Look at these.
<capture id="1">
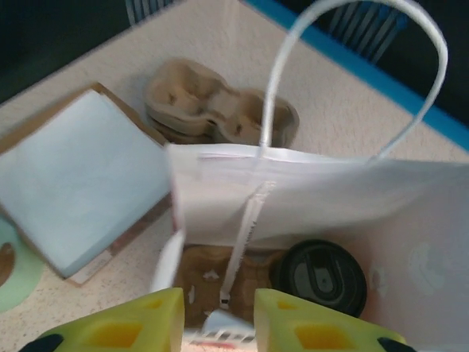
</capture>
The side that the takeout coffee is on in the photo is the right.
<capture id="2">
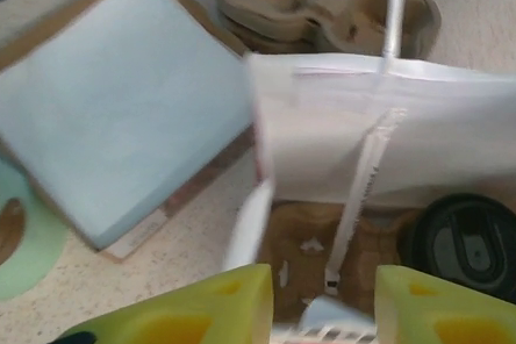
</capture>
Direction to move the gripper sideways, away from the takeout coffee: left.
